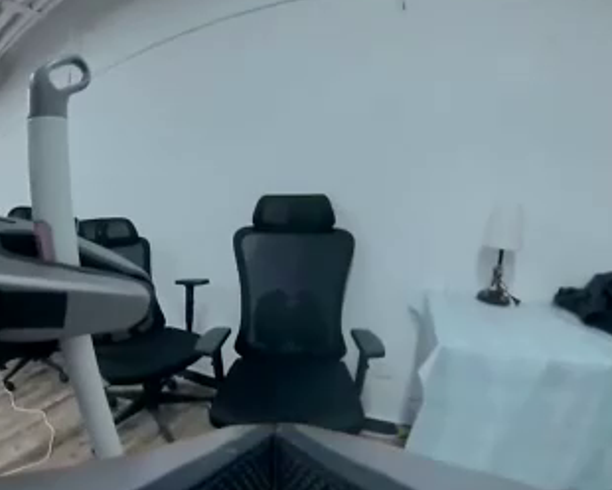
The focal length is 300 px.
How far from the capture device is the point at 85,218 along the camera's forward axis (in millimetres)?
1866

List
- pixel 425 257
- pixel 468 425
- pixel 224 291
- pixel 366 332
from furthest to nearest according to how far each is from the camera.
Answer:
1. pixel 224 291
2. pixel 425 257
3. pixel 366 332
4. pixel 468 425

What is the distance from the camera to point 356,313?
131.8 centimetres

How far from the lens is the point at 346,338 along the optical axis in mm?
1327

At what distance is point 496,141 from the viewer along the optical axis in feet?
3.566

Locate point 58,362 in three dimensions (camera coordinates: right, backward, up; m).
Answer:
(-1.735, -1.581, -0.795)

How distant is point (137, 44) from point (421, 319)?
230.8cm

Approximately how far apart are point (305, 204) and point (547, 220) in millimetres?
1001

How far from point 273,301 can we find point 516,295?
101.5cm

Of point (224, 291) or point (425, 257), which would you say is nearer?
point (425, 257)

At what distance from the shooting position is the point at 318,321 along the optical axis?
4.017 ft

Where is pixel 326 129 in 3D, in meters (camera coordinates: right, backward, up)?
(0.095, -1.296, 0.513)

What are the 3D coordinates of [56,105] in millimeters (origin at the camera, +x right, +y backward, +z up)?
(-124, -117, 75)

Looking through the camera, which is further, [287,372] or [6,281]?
[287,372]

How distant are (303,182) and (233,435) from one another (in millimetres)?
1305

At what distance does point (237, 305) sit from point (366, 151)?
975 millimetres

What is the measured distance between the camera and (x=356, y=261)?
130.1cm

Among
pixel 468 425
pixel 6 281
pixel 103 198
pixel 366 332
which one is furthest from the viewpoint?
pixel 103 198

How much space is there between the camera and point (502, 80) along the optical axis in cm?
105.5

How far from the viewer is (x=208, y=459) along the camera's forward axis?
0.072 meters

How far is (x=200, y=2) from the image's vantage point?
56.59 inches

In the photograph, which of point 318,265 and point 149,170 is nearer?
point 318,265

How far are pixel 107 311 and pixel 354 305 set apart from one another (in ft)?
4.114
